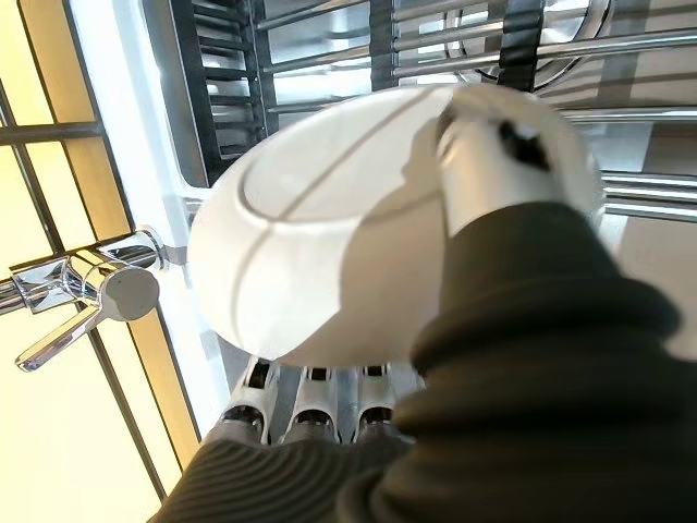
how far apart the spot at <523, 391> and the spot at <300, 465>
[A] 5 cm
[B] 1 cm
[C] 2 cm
A
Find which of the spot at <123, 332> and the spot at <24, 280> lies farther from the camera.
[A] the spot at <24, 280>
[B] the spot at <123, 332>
B
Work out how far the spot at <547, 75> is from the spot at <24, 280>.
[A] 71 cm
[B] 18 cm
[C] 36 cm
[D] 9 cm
C
